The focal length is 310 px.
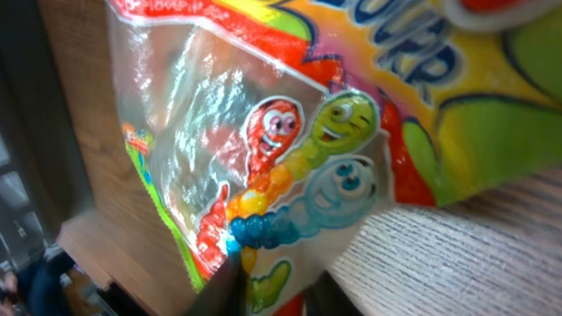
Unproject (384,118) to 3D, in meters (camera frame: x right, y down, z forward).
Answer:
(0.025, -0.009, 0.073)

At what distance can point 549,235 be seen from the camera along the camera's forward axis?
0.270 ft

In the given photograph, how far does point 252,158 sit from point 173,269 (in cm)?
19.1

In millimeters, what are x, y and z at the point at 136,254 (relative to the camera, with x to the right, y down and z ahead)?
(-129, 86, 266)

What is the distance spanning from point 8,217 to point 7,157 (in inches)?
1.81

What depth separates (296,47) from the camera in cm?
8.0

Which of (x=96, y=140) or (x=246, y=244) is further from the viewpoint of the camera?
(x=96, y=140)

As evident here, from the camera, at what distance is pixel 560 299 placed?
0.284 feet

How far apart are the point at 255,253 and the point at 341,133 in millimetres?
36

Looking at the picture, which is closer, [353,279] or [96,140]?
[353,279]

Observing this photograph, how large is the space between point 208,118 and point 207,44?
0.024m

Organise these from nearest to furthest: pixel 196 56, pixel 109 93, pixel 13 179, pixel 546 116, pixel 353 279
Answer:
pixel 546 116 → pixel 196 56 → pixel 353 279 → pixel 109 93 → pixel 13 179

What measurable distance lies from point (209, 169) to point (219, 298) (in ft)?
0.120

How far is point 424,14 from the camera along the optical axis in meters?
0.070

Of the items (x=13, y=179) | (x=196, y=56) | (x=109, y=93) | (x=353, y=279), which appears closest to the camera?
(x=196, y=56)

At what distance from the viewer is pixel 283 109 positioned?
7.8 cm

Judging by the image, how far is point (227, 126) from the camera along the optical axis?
8.5 centimetres

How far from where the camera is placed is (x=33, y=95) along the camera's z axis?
20.8cm

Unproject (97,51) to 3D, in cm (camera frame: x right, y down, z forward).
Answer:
(-10.8, -6.3, 17.4)

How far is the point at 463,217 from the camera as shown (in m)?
0.093

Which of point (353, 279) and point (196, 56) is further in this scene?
point (353, 279)

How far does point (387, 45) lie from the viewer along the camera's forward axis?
0.073m

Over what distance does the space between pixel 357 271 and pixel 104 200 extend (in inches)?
9.03
